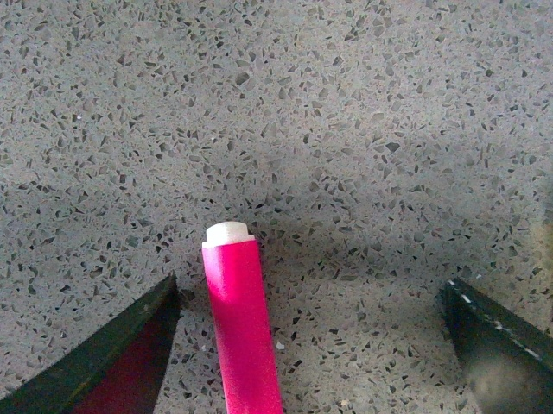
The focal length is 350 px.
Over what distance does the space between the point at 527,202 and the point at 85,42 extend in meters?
0.135

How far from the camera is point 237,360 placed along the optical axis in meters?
0.085

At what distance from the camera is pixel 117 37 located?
10.0 cm

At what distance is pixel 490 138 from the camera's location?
9.6cm

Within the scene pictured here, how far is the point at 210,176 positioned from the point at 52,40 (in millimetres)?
62

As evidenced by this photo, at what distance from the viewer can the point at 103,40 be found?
100 millimetres

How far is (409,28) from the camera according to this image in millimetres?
98

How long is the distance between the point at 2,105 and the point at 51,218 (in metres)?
0.037

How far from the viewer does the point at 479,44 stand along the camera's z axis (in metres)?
0.097

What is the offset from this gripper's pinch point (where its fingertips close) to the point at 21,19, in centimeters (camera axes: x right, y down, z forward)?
(-8.4, -8.0, 0.1)

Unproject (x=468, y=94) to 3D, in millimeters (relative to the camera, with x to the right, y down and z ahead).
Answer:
(54, -33, 97)

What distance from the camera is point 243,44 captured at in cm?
9.9

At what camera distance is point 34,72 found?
0.100 meters

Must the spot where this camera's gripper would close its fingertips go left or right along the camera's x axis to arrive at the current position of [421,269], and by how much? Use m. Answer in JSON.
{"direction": "right", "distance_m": 0.032}

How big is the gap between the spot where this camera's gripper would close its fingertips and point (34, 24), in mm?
111

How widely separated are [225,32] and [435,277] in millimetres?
91

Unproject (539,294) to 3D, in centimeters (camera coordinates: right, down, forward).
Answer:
(7.2, 2.3, 9.3)

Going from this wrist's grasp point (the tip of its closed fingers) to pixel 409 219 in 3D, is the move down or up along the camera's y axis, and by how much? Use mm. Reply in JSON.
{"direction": "up", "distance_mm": 20}

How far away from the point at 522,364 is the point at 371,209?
0.048 meters

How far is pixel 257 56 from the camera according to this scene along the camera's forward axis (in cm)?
9.8

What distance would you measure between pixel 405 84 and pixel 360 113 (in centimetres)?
1.5

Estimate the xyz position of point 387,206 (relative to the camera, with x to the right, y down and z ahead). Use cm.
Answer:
(3.1, -0.1, 9.6)
